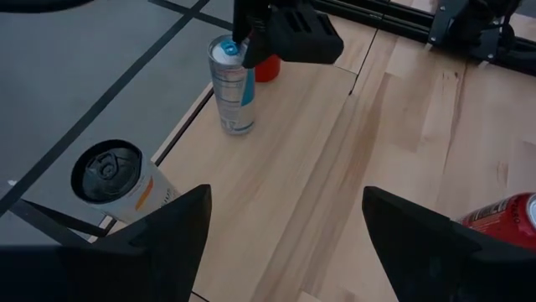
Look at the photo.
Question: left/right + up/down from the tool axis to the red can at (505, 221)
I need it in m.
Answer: 0.247 m right, 0.113 m down.

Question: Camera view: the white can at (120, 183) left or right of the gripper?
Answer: Left.

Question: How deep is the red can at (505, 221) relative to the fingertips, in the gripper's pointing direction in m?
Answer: 0.155 m.

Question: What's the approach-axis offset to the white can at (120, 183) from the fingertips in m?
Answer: 0.087 m.

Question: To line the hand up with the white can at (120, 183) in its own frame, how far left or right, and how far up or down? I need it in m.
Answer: 0.124 m left, 0.035 m down.

